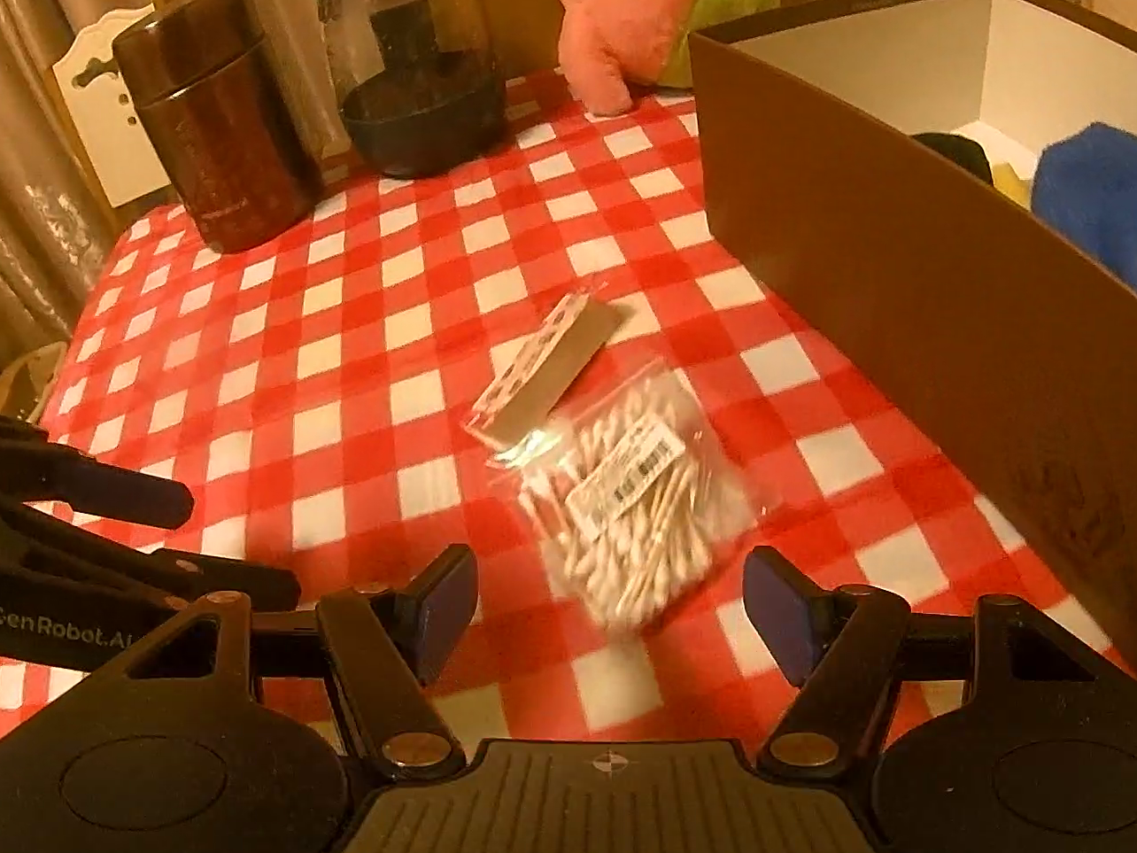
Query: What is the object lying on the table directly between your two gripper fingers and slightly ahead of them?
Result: A clear bag of cotton swabs
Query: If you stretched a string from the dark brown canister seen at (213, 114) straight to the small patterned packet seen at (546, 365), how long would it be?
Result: That's roughly 30.7 centimeters.
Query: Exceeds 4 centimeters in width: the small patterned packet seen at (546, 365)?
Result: No
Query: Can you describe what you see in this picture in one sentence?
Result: A gripper is over a table with a red and white checked cloth, where a clear bag of cotton swabs and a small patterned packet lie near a large brown box, with a dark brown canister and a clear container with a black base further back.
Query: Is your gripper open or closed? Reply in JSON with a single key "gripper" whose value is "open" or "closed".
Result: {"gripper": "open"}
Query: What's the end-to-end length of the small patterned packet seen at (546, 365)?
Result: Around 8.4 centimeters, longest side.
